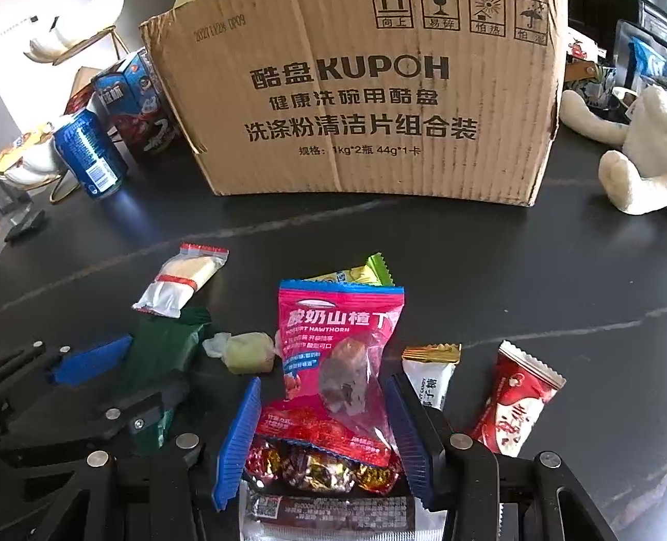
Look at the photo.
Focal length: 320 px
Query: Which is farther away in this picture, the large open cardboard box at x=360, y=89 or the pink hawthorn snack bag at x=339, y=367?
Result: That's the large open cardboard box.
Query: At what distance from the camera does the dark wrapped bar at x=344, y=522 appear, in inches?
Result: Around 3.5 inches.
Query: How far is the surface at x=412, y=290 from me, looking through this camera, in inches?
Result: Roughly 6.3 inches.
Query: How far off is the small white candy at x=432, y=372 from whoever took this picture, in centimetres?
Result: 12.4 centimetres, roughly.
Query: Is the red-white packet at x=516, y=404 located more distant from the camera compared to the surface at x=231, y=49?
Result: no
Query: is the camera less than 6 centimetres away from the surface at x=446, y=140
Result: no
